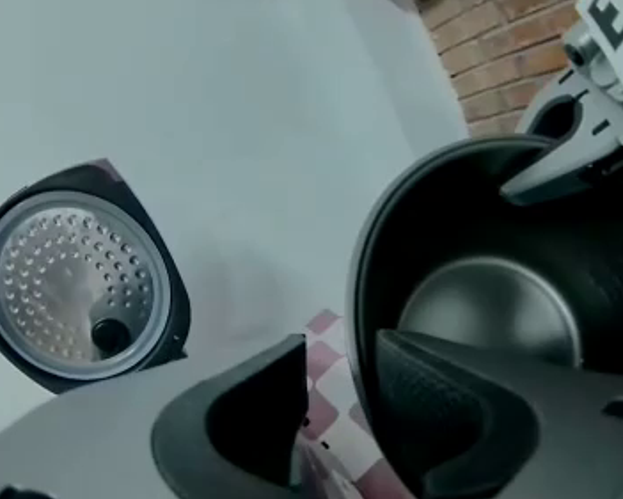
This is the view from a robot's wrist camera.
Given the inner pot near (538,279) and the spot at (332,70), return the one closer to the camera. inner pot near (538,279)
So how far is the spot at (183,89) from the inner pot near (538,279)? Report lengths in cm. 59.1
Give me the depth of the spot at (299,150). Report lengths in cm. 55.1
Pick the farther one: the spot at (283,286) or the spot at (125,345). spot at (283,286)
